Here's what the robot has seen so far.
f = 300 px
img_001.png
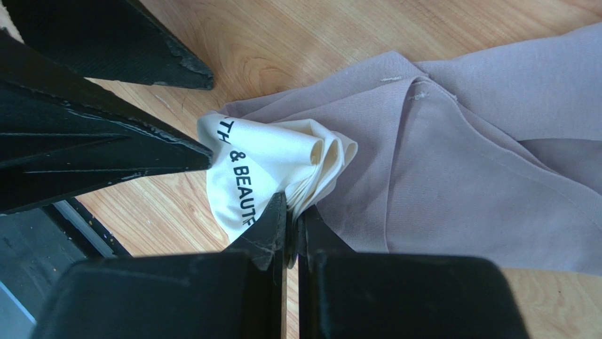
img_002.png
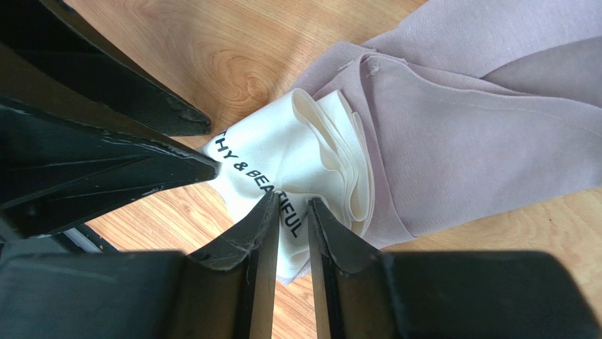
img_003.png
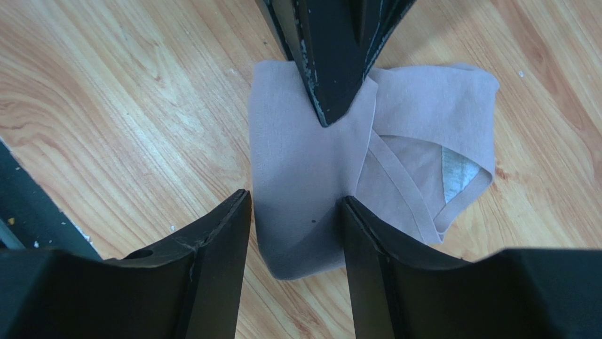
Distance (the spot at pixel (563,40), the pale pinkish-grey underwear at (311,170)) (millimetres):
179
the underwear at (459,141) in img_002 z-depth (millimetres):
125
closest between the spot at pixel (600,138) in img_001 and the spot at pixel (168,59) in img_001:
spot at pixel (600,138) in img_001
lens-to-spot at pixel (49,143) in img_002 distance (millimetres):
98
